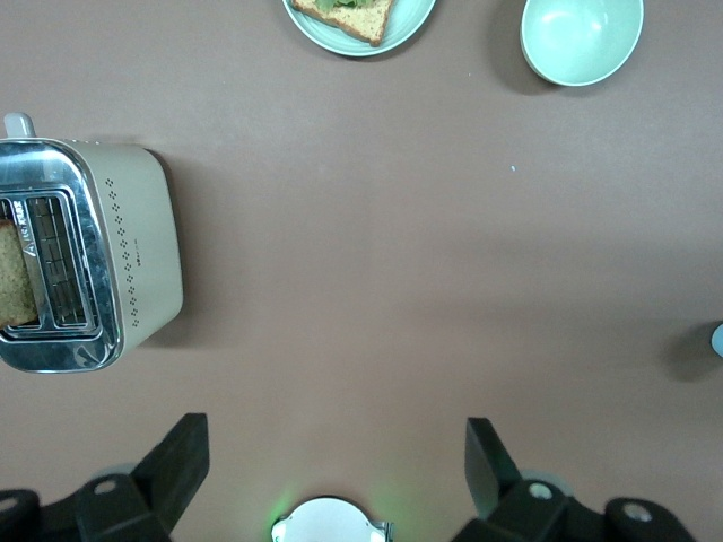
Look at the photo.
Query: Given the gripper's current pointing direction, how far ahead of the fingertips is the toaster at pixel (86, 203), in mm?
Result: 282 mm
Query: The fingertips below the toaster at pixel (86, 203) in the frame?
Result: yes
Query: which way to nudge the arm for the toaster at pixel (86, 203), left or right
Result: left
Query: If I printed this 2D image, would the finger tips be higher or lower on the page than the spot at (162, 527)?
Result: higher
